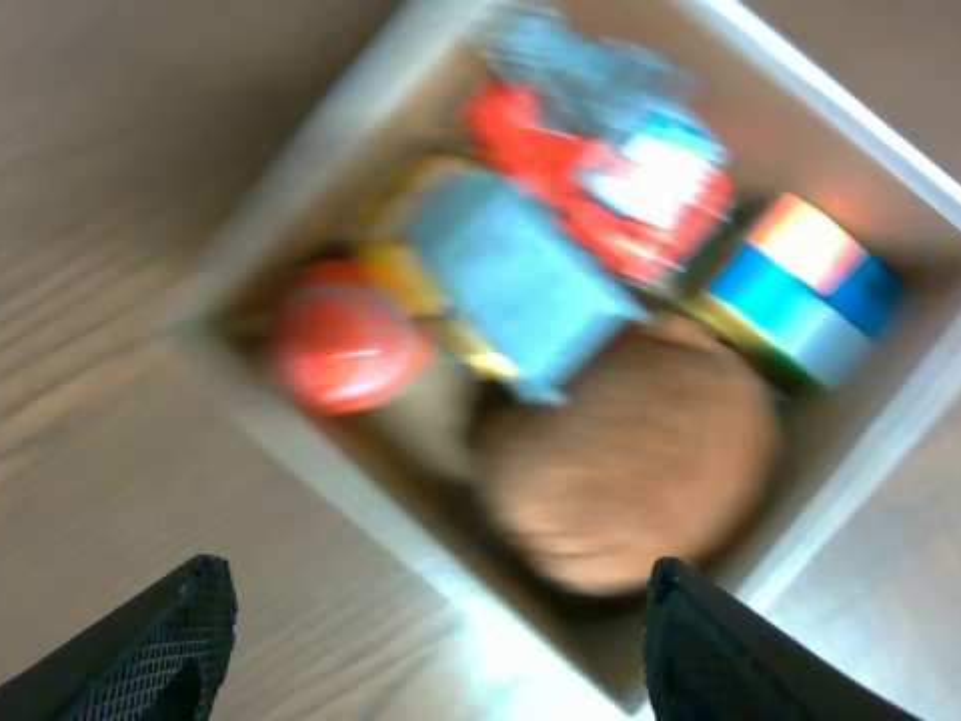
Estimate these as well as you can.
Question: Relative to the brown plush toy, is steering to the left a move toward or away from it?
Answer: away from

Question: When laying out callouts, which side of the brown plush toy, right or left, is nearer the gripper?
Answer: left

